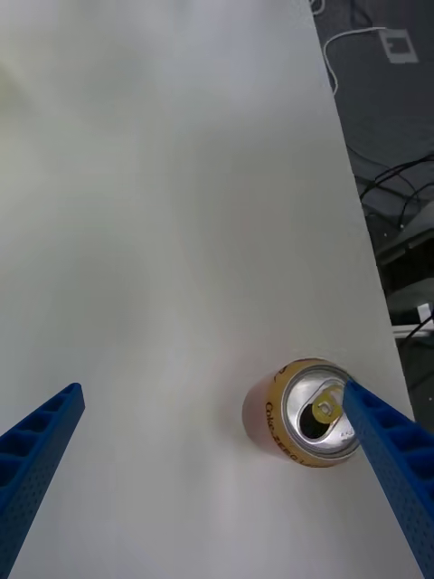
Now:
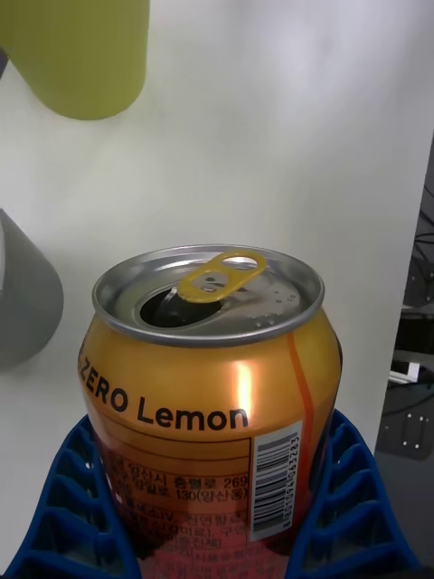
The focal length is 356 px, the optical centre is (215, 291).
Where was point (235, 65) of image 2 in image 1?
[92, 37]
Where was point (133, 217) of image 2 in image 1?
[14, 200]
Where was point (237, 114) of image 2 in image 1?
[107, 76]
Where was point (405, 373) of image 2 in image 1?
[418, 322]
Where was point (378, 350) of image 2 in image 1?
[353, 252]
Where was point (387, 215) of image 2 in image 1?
[303, 118]
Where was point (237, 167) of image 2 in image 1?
[121, 121]
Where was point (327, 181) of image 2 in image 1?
[225, 106]
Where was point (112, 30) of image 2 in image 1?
out of view
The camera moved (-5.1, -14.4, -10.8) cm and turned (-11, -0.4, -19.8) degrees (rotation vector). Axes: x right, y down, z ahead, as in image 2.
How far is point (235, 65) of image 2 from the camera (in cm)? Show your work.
Match in image 1: (92, 37)
Lens distortion: small
With the camera's turn undone = (92, 37) rotated by (11, 0.4, 19.8) degrees = (196, -117)
Parallax in y = -117 − 65 = -182 px
Pixels from centre = -117 − 291 = -408 px
Depth = (focal length × move down − pixels from centre × move ahead) ÷ parallax = (356 × (-14.4) − (-408) × (-10.8)) ÷ (-182) = (-5126.4 − 4406.4) ÷ (-182) = -9532.8 ÷ (-182) = 52.4 cm
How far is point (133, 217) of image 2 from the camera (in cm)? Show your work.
Match in image 1: (14, 200)
Lens distortion: small
With the camera's turn undone = (14, 200) rotated by (11, 0.4, 19.8) degrees = (58, 54)
Parallax in y = 54 − 217 = -163 px
Pixels from centre = 54 − 291 = -237 px
Depth = (focal length × move down − pixels from centre × move ahead) ÷ parallax = (356 × (-14.4) − (-237) × (-10.8)) ÷ (-163) = (-5126.4 − 2559.6) ÷ (-163) = -7686 ÷ (-163) = 47.2 cm
